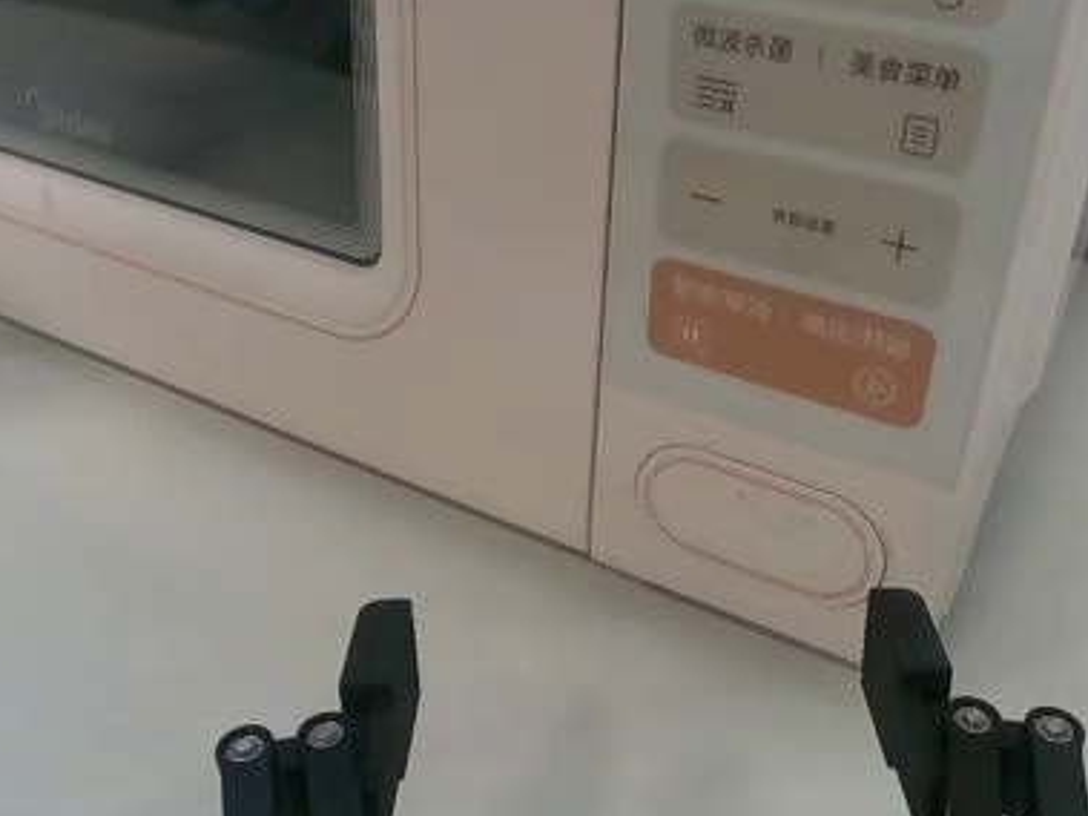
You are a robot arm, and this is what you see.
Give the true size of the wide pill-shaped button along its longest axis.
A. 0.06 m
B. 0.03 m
A. 0.06 m
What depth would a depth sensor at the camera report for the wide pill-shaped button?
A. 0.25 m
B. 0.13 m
A. 0.25 m
